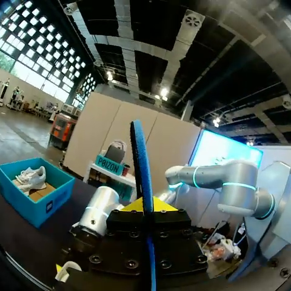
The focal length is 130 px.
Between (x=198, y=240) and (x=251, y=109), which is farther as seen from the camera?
(x=251, y=109)

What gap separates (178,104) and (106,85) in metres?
5.364

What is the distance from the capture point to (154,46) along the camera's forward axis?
453.8 cm

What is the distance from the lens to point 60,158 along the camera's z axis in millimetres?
2932

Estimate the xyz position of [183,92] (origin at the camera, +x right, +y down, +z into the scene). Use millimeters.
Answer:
(2345, -3295, 7310)

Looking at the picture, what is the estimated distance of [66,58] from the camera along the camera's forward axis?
5.362 metres

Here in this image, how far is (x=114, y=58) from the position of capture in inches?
254.66

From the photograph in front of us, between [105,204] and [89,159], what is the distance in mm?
2161

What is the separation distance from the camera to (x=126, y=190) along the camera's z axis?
180.5cm

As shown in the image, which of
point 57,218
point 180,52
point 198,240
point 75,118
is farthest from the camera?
point 180,52

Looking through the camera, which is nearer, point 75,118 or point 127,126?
point 127,126

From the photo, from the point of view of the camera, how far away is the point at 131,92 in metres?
8.376

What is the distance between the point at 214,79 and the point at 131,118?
5.333 m

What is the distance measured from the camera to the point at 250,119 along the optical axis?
586.0cm

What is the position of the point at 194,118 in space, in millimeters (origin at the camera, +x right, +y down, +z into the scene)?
(3617, -2046, 8796)

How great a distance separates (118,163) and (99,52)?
7814 mm

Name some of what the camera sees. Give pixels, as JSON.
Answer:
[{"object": "insole", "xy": [141, 164]}]

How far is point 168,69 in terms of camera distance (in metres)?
5.729
